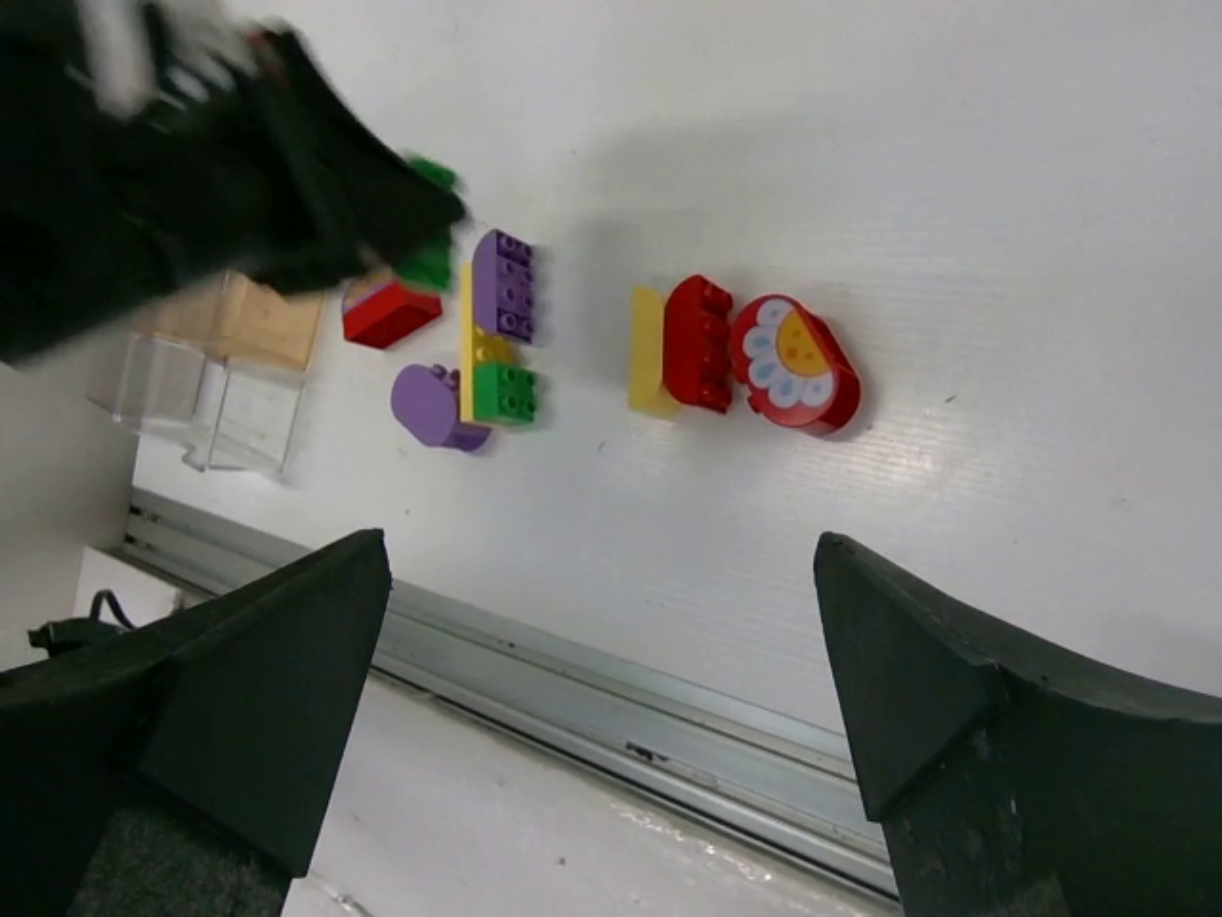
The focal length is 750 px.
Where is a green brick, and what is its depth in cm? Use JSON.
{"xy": [503, 386], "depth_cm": 42.7}
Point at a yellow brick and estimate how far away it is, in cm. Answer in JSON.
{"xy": [652, 400], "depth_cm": 36.1}
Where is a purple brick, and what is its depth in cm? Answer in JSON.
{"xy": [503, 297], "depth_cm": 42.6}
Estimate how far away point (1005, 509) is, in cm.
29.7
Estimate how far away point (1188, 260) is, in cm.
27.0
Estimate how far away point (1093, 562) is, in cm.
27.9
